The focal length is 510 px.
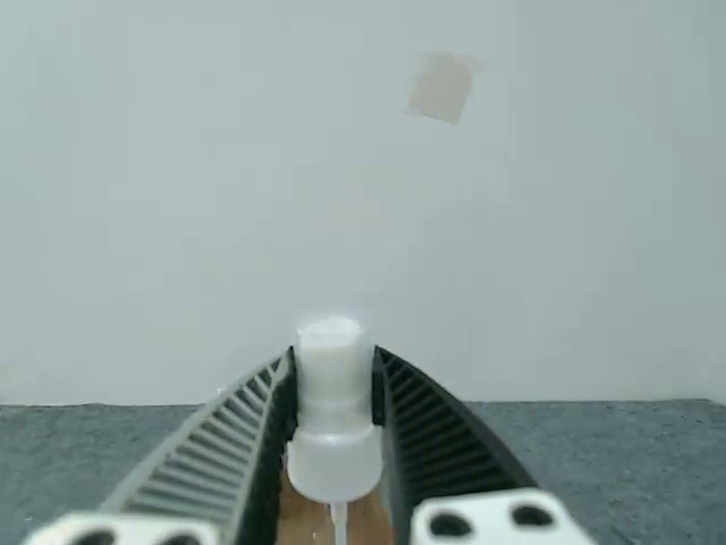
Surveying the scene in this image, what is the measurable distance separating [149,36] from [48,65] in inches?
3.66

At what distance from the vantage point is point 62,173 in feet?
1.621

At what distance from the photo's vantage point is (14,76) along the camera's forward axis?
45.3 cm

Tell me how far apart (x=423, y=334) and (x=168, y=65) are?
0.389 meters

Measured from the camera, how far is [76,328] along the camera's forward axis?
568mm

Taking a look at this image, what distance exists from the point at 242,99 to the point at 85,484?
34.9 cm

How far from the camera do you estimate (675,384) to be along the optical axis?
2.253 ft

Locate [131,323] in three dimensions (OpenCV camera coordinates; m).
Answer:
(-0.258, 0.049, 0.573)

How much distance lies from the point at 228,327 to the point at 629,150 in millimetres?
473

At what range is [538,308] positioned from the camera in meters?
0.613

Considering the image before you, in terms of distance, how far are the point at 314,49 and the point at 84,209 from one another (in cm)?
27.4

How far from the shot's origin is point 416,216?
546 millimetres

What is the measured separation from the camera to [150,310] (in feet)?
1.870

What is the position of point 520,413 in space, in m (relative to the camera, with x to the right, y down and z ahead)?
(0.164, 0.141, 0.538)

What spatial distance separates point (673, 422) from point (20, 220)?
714mm

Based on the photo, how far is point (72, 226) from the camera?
0.518 metres

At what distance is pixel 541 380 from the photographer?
66.4 centimetres

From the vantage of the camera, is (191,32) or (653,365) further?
(653,365)

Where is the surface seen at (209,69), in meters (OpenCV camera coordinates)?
(-0.140, -0.190, 0.468)
